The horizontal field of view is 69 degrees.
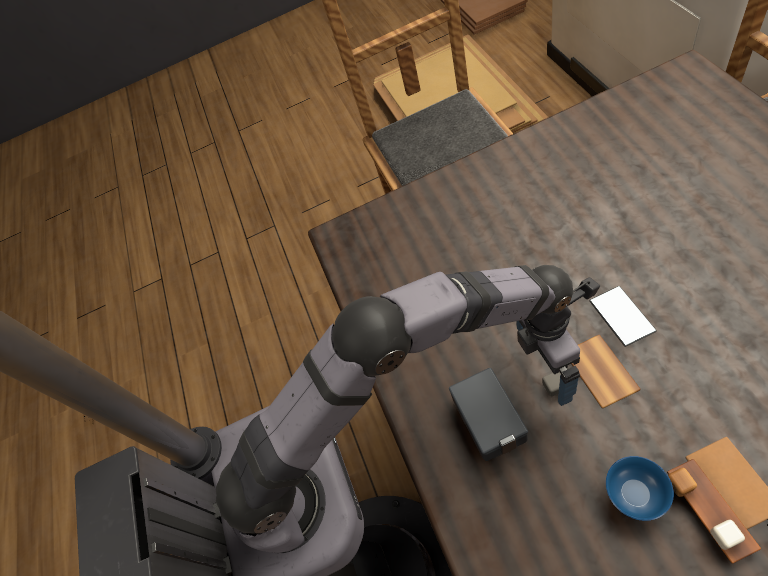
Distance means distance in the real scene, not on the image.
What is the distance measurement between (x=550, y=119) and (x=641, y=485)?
0.914 meters

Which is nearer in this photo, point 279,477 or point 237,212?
point 279,477

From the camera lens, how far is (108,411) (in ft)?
2.349

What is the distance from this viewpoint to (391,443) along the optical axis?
1867mm

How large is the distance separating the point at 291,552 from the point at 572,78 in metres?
2.458

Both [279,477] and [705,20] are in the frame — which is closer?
[279,477]

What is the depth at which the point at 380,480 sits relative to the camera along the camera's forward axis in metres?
1.810

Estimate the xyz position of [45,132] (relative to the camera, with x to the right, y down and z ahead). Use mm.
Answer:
(-2067, -949, 3399)

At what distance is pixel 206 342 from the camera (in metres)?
2.268

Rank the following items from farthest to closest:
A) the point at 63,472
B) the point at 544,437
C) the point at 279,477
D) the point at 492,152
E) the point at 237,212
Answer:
the point at 237,212 → the point at 63,472 → the point at 492,152 → the point at 544,437 → the point at 279,477

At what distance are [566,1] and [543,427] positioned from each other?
205.8cm

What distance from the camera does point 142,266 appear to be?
258.7 centimetres

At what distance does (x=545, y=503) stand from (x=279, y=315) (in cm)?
150.1

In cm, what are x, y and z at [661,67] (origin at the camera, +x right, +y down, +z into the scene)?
(71.8, -57.0, 144.0)

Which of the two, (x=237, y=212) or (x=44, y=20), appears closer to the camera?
(x=237, y=212)

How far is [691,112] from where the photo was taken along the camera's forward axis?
133.8 centimetres

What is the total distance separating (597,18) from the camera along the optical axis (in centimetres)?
221.2

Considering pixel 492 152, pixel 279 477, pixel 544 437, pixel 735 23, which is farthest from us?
pixel 735 23

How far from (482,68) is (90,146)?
2.243 m

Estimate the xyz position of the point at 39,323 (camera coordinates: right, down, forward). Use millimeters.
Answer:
(-1574, 162, 2543)

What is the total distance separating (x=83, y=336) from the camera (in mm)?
2439

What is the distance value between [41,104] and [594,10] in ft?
10.252

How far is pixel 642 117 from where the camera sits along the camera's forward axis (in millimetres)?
1365
